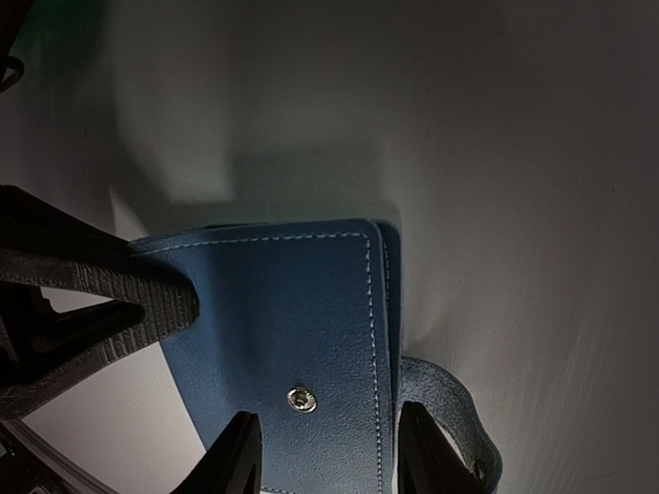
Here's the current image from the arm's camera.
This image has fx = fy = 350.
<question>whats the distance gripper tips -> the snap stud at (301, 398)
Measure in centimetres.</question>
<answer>1.1</answer>
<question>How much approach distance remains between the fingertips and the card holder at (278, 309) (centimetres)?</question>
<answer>1.6</answer>
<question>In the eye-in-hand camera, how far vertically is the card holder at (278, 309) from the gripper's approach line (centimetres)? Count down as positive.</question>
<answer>-3.2</answer>
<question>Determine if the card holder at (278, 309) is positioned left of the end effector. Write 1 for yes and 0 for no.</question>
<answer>1</answer>
